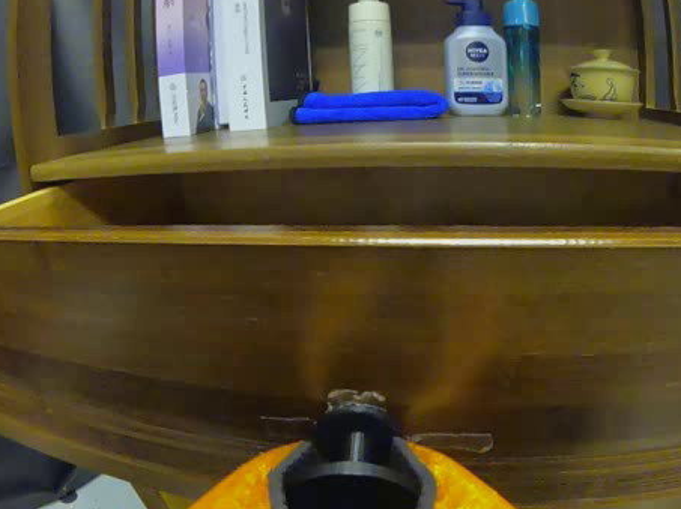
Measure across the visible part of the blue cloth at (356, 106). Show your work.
Actual span ≈ 13.3 cm
Opposite edges: (295, 109), (445, 103)
Span in the image = sqrt((445 - 295)^2 + (109 - 103)^2) = 150 px
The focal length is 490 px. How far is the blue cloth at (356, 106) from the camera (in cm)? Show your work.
Distance = focal length * actual span / span in the image = 490 * 13.3 / 150 = 43.4 cm
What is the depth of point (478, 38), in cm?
42.5
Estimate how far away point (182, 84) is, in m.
0.385
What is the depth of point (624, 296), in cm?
11.5
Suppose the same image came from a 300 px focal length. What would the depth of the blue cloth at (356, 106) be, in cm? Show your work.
Distance = focal length * actual span / span in the image = 300 * 13.3 / 150 = 26.6 cm
